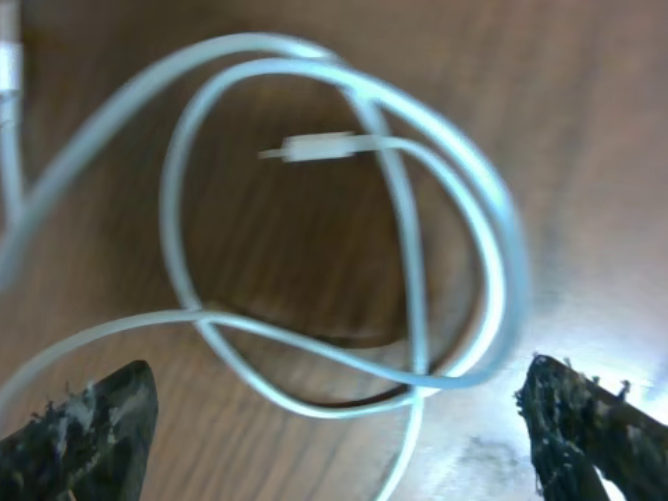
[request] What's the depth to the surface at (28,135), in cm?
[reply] ~14.3 centimetres
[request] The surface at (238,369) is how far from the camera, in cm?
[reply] ~14.0 centimetres
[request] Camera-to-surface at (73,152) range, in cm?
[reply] ~14.2 centimetres
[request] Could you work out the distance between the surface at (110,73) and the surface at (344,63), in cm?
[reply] ~7.3 centimetres
